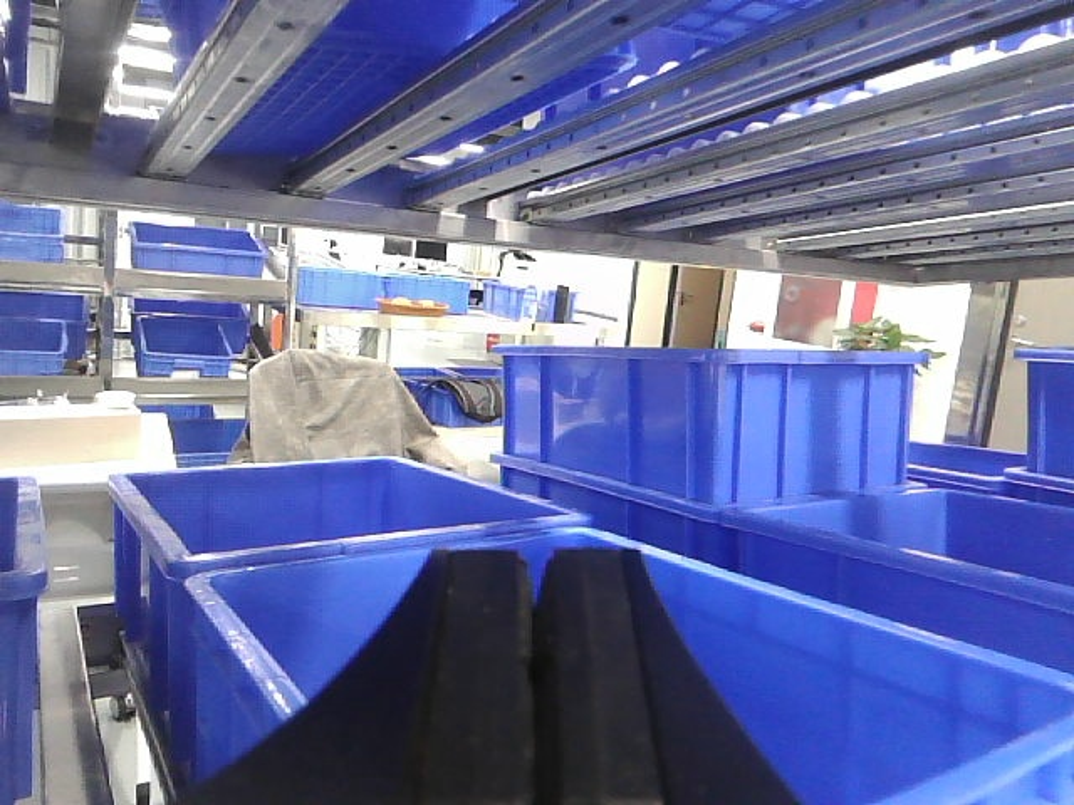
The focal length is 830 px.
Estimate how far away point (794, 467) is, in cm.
86.6
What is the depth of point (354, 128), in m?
0.755
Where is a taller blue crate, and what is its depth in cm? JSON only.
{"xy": [707, 426], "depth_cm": 80.5}
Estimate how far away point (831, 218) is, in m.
1.053
